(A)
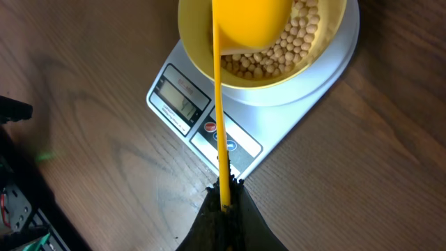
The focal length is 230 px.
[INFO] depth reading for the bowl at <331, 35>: 14.1 cm
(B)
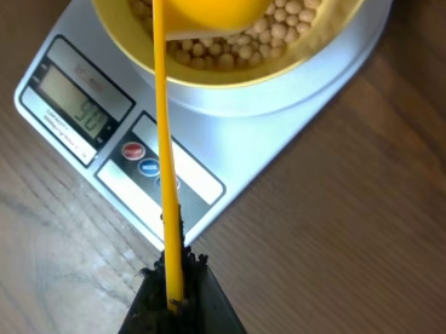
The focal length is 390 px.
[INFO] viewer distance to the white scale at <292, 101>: 20.4 cm
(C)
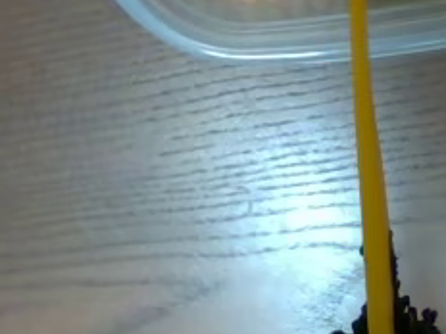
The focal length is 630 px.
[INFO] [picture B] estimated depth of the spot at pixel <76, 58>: 22.8 cm
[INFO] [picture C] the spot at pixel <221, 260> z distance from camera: 30.1 cm
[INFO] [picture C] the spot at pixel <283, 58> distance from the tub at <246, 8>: 2.4 cm
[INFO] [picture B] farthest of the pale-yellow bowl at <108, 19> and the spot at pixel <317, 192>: the spot at pixel <317, 192>
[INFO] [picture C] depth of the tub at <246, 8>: 18.4 cm
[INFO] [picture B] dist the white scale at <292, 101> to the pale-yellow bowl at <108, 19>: 9.8 cm
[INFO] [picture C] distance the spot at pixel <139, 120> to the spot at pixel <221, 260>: 7.7 cm
